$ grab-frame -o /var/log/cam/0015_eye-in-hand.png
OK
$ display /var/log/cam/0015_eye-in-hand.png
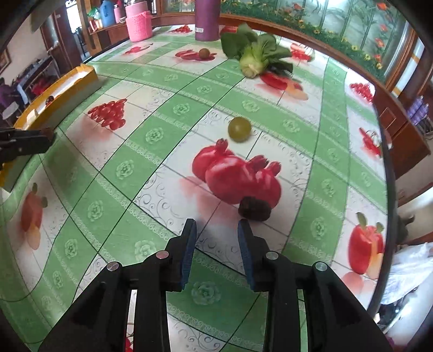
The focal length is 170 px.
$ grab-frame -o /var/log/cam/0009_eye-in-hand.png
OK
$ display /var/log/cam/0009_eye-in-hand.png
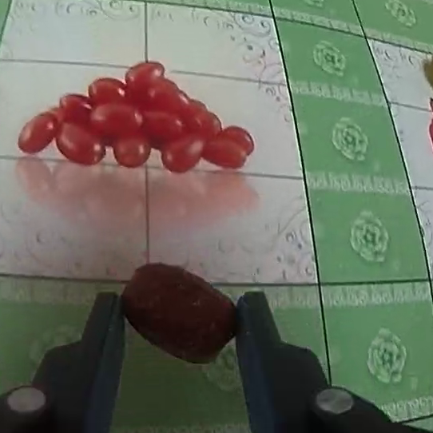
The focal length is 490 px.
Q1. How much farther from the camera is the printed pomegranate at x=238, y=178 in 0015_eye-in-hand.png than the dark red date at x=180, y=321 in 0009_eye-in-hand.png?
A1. 0.038 m

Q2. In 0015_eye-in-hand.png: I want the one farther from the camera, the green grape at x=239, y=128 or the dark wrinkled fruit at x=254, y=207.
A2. The green grape

